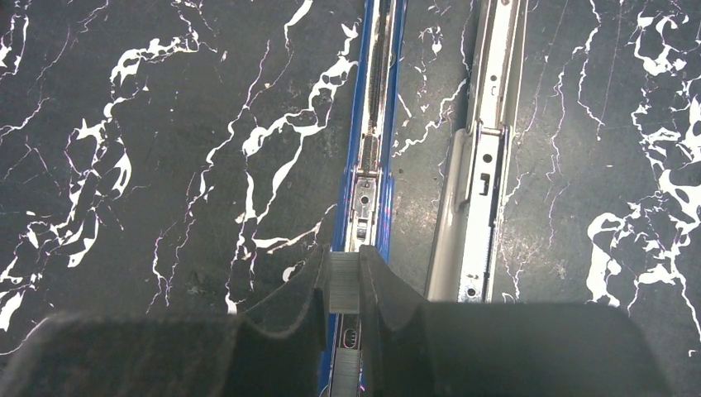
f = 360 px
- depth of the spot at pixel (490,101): 199 mm
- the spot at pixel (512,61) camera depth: 201 mm
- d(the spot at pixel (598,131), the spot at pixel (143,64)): 296 mm
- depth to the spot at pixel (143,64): 240 mm
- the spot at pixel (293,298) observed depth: 92 mm
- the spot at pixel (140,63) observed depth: 240 mm
